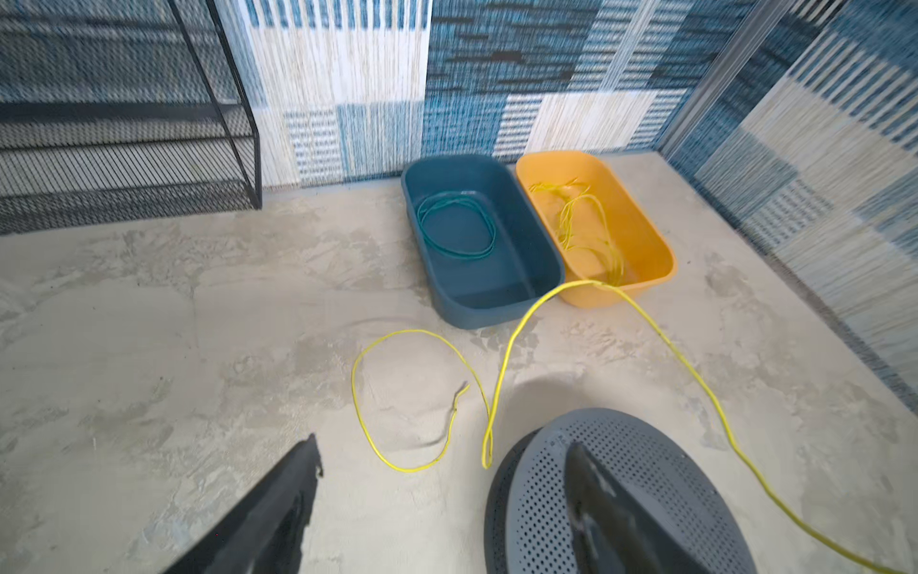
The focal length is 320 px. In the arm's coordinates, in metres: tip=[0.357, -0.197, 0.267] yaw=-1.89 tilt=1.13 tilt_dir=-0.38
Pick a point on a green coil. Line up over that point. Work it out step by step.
Green coil: pixel (459, 200)
Going straight down, the gripper lands at: (401, 517)
Gap right in the image: about 0.064 m
Gap up in the image: about 0.382 m
Image right, in the arm's axes = (cos(yaw), sin(yaw)) = (cos(-1.89), sin(-1.89)) = (-0.314, -0.949)
Image up, in the arm's axes = (-sin(yaw), cos(yaw)) = (0.949, -0.314)
Move = gap right * image right + gap up * image up = 0.064 * (-0.314, -0.949) + 0.382 * (0.949, -0.314) = (0.342, -0.181) m
Target = tip + move = (0.357, -0.197) + (0.342, -0.181) = (0.699, -0.378) m
Distance to move = sqrt(0.342^2 + (-0.181)^2) = 0.387 m
Lined up already (within 0.02 m)? 0.387 >= 0.02, so no
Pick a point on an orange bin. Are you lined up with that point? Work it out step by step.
Orange bin: pixel (611, 298)
Going straight down, the gripper lands at: (401, 517)
Gap right in the image: about 0.253 m
Gap up in the image: about 0.213 m
Image right, in the arm's axes = (cos(yaw), sin(yaw)) = (cos(-1.89), sin(-1.89)) = (-0.314, -0.949)
Image up, in the arm's axes = (-sin(yaw), cos(yaw)) = (0.949, -0.314)
Move = gap right * image right + gap up * image up = 0.253 * (-0.314, -0.949) + 0.213 * (0.949, -0.314) = (0.123, -0.307) m
Target = tip + move = (0.357, -0.197) + (0.123, -0.307) = (0.480, -0.504) m
Distance to move = sqrt(0.123^2 + (-0.307)^2) = 0.331 m
Lined up (within 0.02 m)? 0.331 >= 0.02, so no
